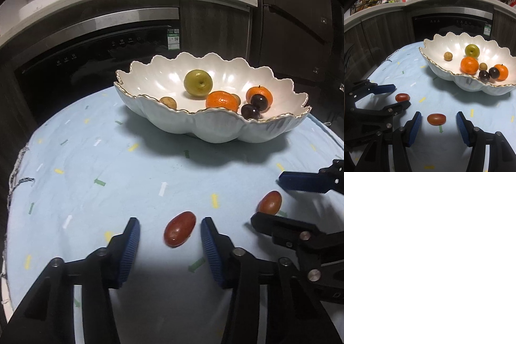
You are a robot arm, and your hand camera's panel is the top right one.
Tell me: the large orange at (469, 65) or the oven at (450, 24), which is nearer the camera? The large orange
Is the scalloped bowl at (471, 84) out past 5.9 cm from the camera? Yes
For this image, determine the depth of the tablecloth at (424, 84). Roughly 7.2 in
